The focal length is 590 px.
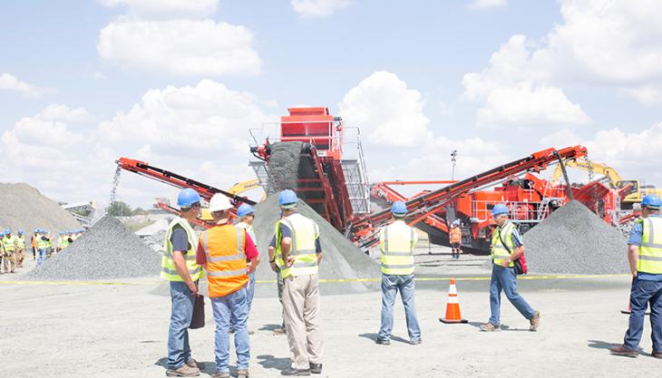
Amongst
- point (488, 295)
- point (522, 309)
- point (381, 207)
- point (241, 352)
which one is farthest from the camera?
point (381, 207)

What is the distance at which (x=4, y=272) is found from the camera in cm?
2097

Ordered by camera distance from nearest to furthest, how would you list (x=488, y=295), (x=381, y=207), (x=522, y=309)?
(x=522, y=309), (x=488, y=295), (x=381, y=207)

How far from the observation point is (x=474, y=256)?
24547 millimetres

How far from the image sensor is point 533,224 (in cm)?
2280

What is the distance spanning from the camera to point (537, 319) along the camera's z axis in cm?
750

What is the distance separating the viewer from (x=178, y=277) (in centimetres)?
554

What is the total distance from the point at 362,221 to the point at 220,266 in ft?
41.2

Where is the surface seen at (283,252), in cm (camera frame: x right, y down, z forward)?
(-46, 62, 577)

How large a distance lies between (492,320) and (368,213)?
1017 centimetres

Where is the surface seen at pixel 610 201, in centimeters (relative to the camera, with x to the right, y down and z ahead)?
(1062, 48, 2253)

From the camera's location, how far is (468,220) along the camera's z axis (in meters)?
23.8

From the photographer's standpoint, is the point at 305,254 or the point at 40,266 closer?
the point at 305,254

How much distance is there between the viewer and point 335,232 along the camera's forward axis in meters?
14.6

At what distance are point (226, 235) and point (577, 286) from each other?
10.1m

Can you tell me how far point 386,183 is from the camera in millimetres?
24859

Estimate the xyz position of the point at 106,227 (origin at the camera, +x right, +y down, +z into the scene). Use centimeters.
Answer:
(-678, 115, 1792)

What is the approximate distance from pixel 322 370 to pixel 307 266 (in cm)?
101

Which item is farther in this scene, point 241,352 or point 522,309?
point 522,309

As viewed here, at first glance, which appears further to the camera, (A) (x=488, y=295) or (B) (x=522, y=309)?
(A) (x=488, y=295)

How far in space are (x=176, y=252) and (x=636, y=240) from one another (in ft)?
15.5

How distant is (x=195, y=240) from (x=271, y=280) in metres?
6.74

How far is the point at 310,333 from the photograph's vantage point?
5.72m
